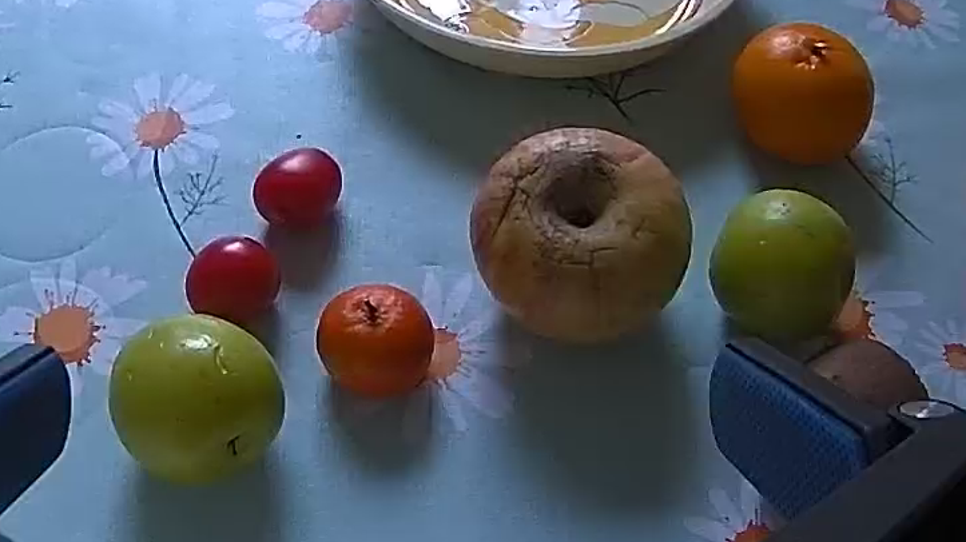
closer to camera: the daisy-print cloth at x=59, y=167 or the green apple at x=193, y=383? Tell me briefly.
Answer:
The closer one is the green apple.
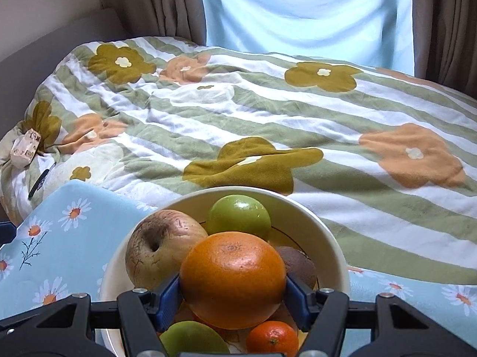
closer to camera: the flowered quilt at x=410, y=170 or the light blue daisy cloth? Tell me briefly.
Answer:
The closer one is the light blue daisy cloth.
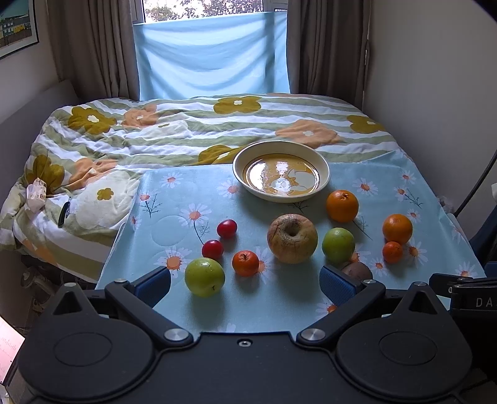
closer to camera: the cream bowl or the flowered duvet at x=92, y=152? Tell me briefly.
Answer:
The closer one is the cream bowl.
